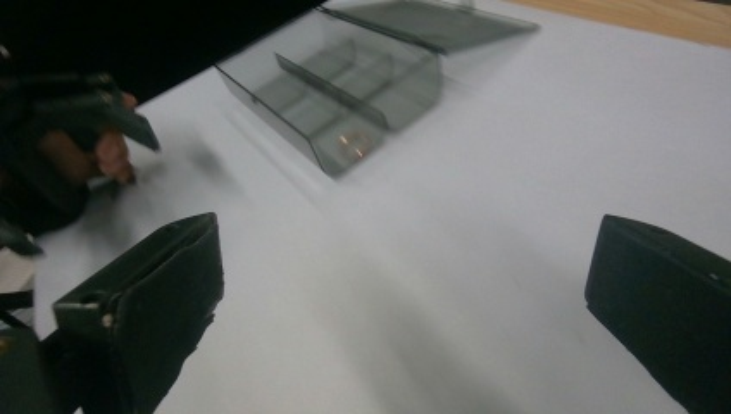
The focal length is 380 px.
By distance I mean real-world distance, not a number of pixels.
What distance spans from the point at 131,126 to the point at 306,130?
13.1cm

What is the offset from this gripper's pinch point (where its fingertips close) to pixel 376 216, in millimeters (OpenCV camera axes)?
(-1, 0, 140)

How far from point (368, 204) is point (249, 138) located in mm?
151

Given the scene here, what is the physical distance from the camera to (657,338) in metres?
0.07

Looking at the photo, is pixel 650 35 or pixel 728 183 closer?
pixel 728 183

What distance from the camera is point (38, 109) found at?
0.25 m

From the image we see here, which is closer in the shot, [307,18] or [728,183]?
[728,183]

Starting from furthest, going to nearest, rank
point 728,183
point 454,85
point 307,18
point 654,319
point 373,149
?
point 307,18
point 454,85
point 373,149
point 728,183
point 654,319

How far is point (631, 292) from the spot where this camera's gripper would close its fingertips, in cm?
5.9

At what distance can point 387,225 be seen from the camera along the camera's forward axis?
9.65 inches

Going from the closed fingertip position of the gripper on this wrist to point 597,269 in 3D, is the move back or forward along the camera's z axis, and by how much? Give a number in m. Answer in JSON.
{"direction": "back", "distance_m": 0.030}

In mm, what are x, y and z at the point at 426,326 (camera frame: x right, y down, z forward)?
(32, 63, 197)

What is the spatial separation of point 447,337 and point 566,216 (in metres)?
0.10

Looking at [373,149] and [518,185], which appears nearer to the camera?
[518,185]

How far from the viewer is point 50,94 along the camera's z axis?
10.05 inches

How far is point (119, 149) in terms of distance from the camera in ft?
0.96

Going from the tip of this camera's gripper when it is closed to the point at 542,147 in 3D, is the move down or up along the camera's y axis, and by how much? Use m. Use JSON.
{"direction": "up", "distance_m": 0.047}

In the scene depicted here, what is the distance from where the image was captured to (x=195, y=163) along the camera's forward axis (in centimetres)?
34.2

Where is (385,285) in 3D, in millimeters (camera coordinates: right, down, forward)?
(12, 46, 218)

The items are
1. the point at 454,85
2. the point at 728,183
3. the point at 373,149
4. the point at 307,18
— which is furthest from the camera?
the point at 307,18

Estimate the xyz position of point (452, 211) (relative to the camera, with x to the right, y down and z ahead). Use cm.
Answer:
(5.6, 0.3, 24.0)

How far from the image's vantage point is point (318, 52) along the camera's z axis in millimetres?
412

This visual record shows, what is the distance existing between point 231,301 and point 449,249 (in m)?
0.14

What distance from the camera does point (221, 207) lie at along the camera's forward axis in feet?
0.97

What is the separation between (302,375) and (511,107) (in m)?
0.24

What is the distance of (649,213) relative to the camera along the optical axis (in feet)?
0.68
